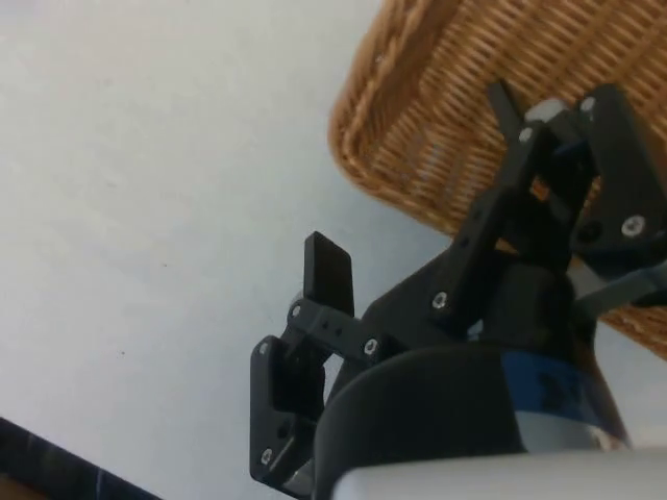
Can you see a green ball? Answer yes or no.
no
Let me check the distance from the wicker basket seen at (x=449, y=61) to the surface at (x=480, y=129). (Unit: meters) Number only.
0.042
